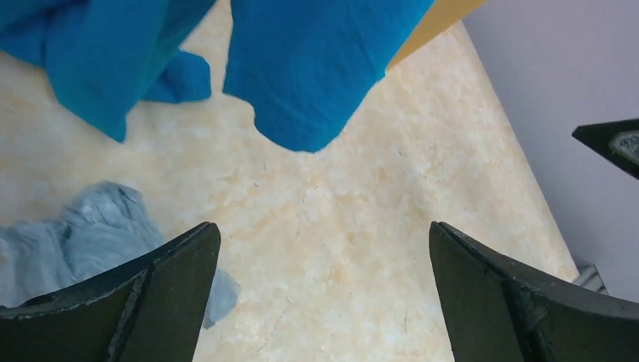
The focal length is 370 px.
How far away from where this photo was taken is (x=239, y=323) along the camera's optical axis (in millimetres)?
335

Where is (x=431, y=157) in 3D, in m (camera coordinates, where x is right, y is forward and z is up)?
(0.176, 0.579, 0.036)

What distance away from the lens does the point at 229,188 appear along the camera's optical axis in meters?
0.38

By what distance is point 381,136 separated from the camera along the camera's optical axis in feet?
1.75

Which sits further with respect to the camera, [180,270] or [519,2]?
[519,2]

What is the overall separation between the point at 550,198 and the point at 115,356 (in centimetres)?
89.0

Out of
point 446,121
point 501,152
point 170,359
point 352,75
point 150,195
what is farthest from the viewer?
point 501,152

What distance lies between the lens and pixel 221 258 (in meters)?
0.35

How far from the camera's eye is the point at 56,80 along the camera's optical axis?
0.29 m

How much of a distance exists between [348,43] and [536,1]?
2.574 feet

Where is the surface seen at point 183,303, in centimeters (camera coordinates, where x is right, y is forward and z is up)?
(-4.2, 11.3, -3.7)

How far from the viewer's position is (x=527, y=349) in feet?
0.25

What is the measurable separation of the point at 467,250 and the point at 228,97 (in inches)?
13.94

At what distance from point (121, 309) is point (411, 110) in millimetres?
566

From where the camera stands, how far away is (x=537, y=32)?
2.489 feet

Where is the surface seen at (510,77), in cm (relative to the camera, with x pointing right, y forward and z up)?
(42.4, 81.3, 23.0)

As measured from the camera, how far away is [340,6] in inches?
6.52

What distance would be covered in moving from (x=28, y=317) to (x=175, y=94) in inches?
13.39

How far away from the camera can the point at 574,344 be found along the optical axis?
2.43 inches

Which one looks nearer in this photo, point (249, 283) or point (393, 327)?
point (249, 283)

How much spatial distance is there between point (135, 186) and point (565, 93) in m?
0.80

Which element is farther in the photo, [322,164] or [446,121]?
[446,121]

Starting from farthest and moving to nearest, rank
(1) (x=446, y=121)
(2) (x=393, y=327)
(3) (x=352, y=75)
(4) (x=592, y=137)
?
(1) (x=446, y=121) > (2) (x=393, y=327) > (4) (x=592, y=137) > (3) (x=352, y=75)
